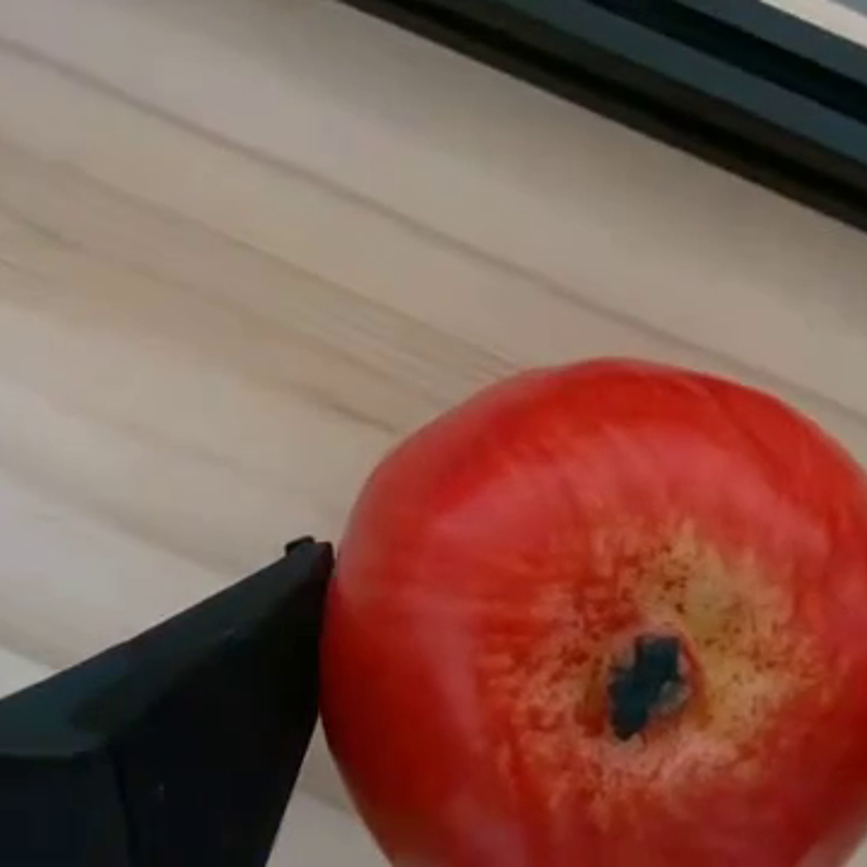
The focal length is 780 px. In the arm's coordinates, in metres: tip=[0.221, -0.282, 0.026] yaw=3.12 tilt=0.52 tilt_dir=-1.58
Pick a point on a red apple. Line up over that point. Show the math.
Red apple: at (622, 612)
Going straight down, the gripper lands at: (619, 572)
Error right in the image ≈ -0.003 m
Error up in the image ≈ -0.004 m
Image right, in the arm's axes = (cos(yaw), sin(yaw)) = (cos(3.12), sin(3.12)) = (-1.000, 0.022)
Image up, in the arm's axes = (-sin(yaw), cos(yaw)) = (-0.022, -1.000)
Move = error right * image right + error up * image up = -0.003 * (-1.000, 0.022) + (-0.004) * (-0.022, -1.000) = (0.003, 0.004) m
Target = tip + move = (0.221, -0.282) + (0.003, 0.004) = (0.224, -0.278) m
Distance to move = sqrt(0.003^2 + 0.004^2) = 0.005 m
Lined up already (within 0.02 m)? 0.005 < 0.02, so yes
